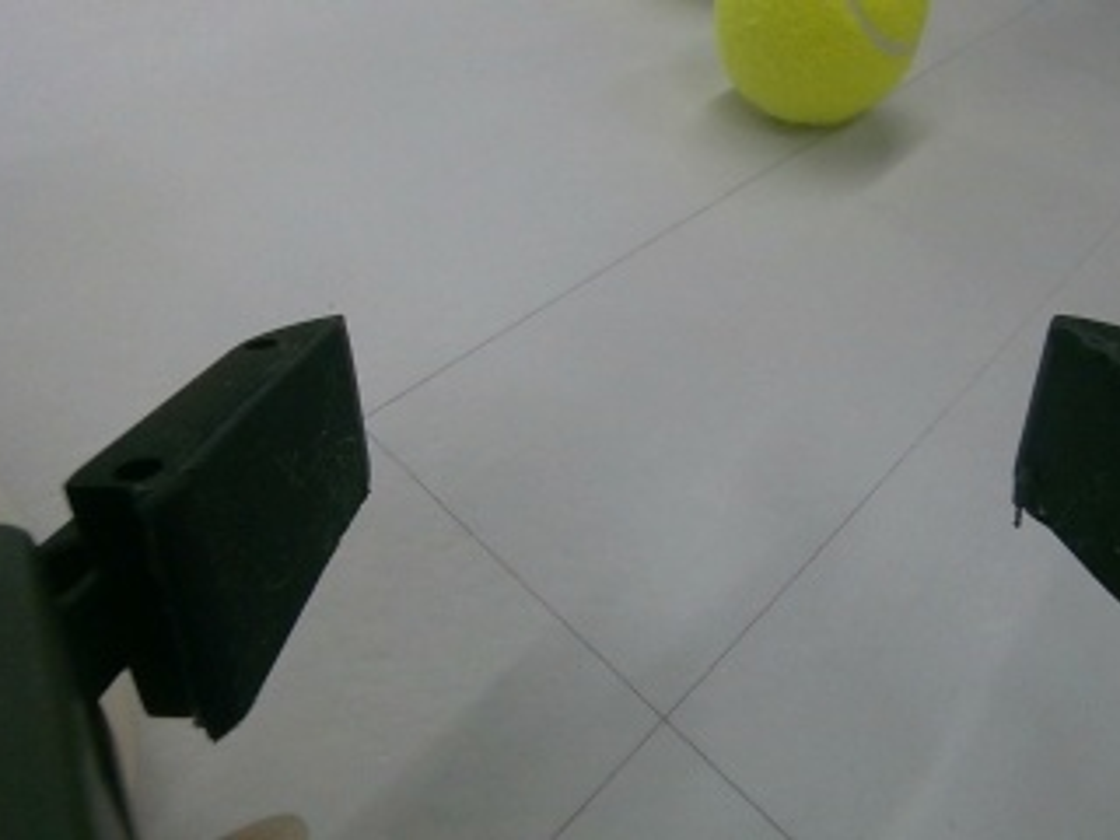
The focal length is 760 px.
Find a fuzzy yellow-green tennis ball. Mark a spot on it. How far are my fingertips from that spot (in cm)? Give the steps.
Where the fingertips would meet: pixel (676, 387), depth ≈ 10.8 cm
Fuzzy yellow-green tennis ball: pixel (817, 54), depth ≈ 22.3 cm
Forward = object depth - fingertip depth = 22.3 - 10.8 = 11.5 cm
Right of the fingertips ≈ 4.6 cm
Down from the fingertips ≈ -10.3 cm
Straight-line distance = sqrt(forward^2 + right^2 + down^2) = sqrt(11.5^2 + 4.6^2 + (-10.3)^2) = 16.1 cm
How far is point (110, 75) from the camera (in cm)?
26.2
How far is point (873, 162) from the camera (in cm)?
24.8
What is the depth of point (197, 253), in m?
0.200
